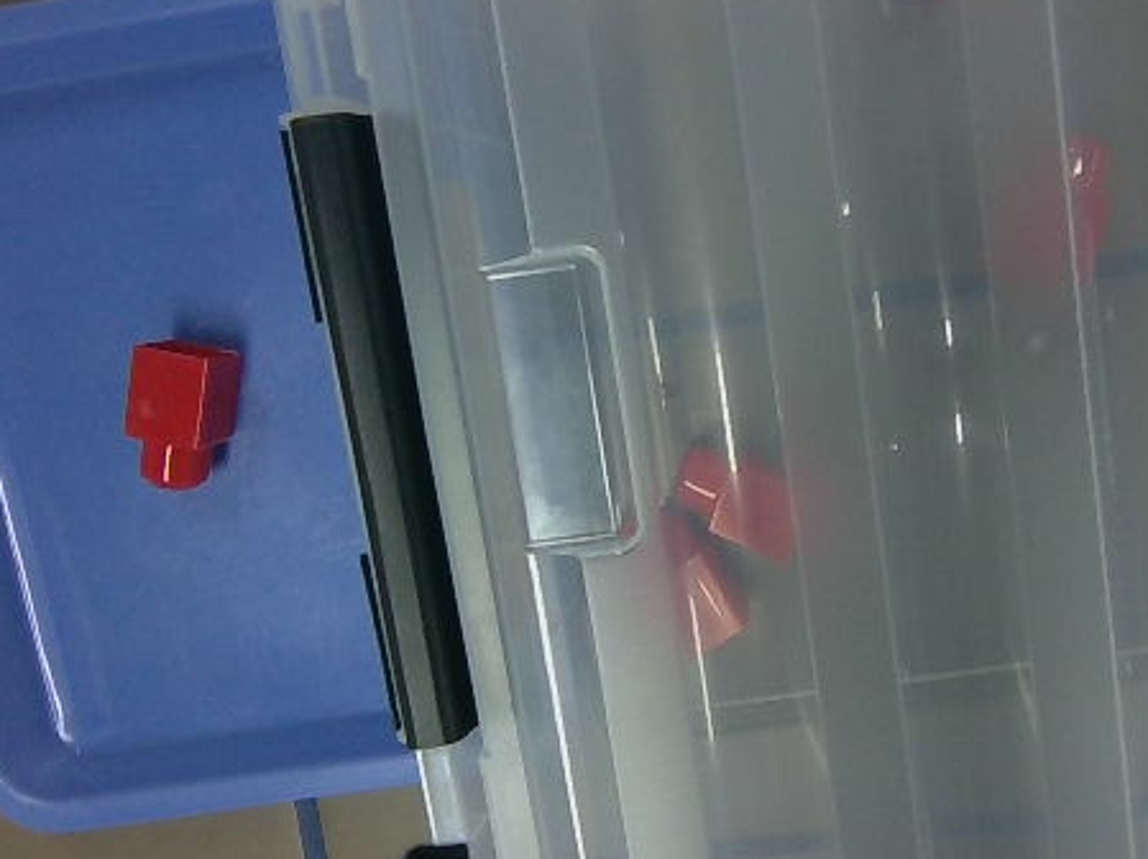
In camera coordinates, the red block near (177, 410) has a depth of 46.7 cm.
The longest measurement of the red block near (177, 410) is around 6.0 cm.
